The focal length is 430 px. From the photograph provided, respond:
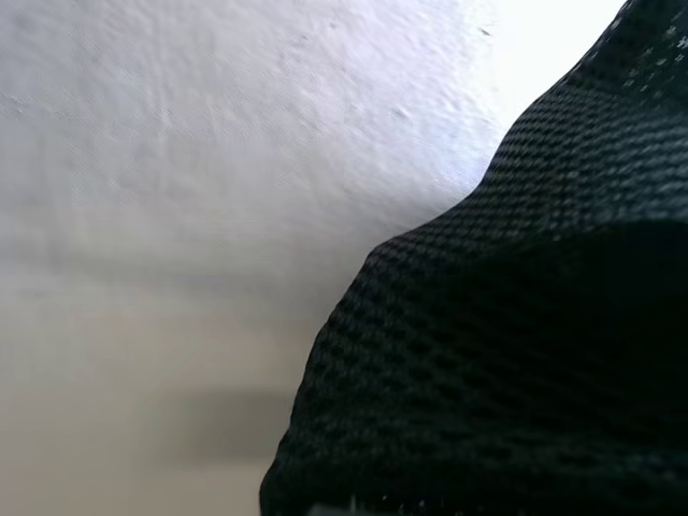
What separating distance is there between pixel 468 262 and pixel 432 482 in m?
0.03

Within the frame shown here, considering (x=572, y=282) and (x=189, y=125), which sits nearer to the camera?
(x=572, y=282)

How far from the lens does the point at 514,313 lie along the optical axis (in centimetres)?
5.9

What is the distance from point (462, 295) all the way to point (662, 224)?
1.06 inches

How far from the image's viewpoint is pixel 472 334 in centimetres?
6.1

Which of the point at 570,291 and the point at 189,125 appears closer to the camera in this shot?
the point at 570,291

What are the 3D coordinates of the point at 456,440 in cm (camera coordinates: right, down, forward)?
(1.5, 2.4, 5.5)

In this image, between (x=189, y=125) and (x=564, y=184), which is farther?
(x=189, y=125)

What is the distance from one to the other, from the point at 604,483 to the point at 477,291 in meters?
0.03

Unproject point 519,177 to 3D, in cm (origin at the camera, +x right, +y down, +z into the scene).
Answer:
(3.2, -1.4, 7.6)

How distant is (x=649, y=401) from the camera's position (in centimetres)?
4.8

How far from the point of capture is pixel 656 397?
48 millimetres

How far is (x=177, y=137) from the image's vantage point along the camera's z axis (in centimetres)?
11.3

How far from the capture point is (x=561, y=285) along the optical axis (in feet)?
0.19

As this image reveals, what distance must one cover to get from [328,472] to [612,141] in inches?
2.67

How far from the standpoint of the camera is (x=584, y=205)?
0.06 metres

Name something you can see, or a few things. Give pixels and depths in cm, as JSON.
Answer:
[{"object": "black cloth", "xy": [516, 355], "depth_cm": 5.8}]

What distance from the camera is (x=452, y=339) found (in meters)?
0.06
